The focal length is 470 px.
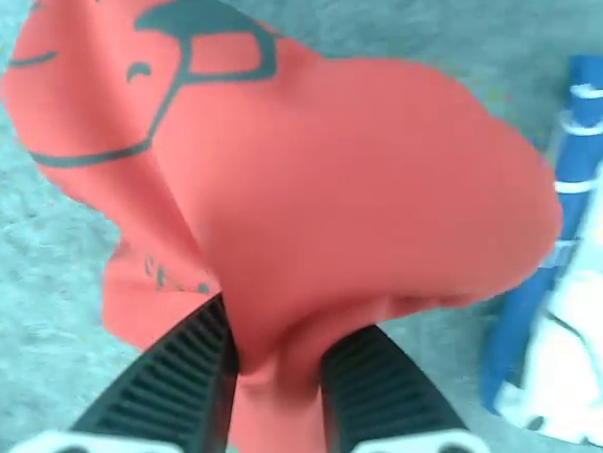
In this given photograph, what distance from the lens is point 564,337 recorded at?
0.643 ft

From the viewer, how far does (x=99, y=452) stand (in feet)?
0.235

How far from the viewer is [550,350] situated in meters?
0.200

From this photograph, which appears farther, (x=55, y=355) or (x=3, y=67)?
(x=55, y=355)

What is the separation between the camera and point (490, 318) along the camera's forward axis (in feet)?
0.780

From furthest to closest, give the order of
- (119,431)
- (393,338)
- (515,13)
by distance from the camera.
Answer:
(393,338) > (515,13) > (119,431)

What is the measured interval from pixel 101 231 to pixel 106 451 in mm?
178

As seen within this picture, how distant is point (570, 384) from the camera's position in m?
0.199

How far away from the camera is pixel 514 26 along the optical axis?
19.4 centimetres

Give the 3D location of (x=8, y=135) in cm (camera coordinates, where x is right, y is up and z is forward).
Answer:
(-13.4, 4.2, 22.0)

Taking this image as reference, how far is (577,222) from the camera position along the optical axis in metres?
0.189

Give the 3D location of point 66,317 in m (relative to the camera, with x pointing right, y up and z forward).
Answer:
(-0.122, -0.047, 0.249)

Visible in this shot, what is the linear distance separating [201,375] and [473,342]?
186 mm

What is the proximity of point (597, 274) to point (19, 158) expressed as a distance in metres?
0.257

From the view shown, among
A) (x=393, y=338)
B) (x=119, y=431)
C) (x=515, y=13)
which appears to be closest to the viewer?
(x=119, y=431)

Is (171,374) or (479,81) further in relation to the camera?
(479,81)

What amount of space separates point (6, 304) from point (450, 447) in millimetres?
246

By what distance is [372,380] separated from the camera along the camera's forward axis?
0.096 metres

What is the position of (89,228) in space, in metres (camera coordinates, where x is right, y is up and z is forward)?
(-0.103, -0.001, 0.233)

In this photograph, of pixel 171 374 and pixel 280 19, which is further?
pixel 280 19

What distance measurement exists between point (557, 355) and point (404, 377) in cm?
13.8

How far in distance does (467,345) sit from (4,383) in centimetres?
25.1

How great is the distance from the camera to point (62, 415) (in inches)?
10.61
